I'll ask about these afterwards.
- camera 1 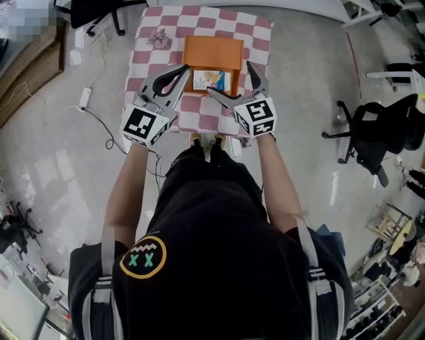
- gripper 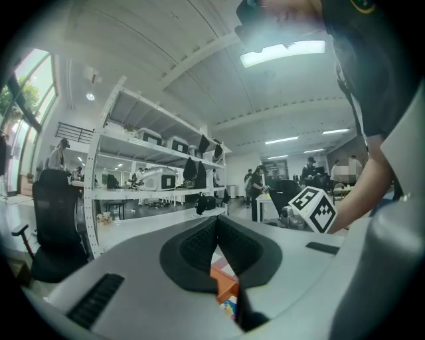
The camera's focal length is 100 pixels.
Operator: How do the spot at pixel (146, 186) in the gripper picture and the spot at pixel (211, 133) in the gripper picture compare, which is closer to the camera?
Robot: The spot at pixel (146, 186) in the gripper picture
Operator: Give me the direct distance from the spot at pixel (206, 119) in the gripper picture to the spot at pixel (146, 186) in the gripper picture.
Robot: Approximately 2.40 m
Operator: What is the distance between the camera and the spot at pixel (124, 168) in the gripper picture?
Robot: Approximately 5.05 m
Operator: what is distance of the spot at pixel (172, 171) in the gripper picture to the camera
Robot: Approximately 1.10 m
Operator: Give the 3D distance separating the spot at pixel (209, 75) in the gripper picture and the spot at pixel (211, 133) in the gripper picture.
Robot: Approximately 1.80 m
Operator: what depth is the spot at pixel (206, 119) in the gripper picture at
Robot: Approximately 2.63 m
